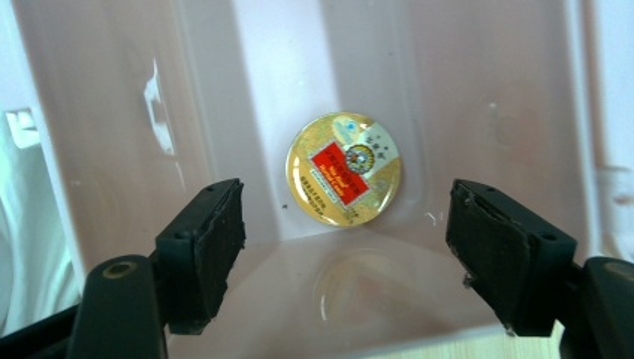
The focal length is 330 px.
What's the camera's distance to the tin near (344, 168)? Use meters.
0.196 meters
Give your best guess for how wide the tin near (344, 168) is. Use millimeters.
68 millimeters
